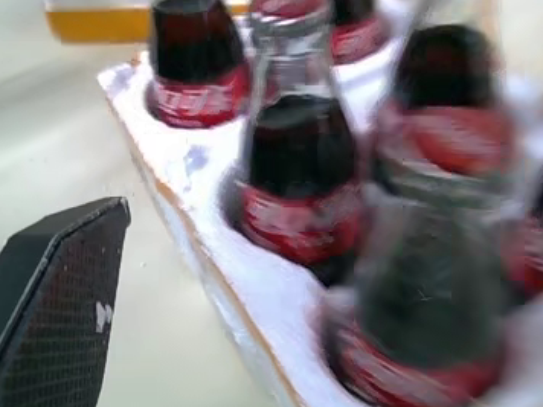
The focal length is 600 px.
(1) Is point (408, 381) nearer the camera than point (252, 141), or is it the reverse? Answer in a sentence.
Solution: Point (408, 381) is in front.
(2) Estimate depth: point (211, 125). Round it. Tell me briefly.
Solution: Estimated at 0.29 m.
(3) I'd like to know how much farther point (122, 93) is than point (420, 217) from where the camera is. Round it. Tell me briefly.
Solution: Just about 0.17 m.
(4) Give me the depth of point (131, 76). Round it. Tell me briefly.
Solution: Around 0.33 m.
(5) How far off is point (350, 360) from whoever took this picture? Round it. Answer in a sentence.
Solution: The camera is 0.20 m from point (350, 360).
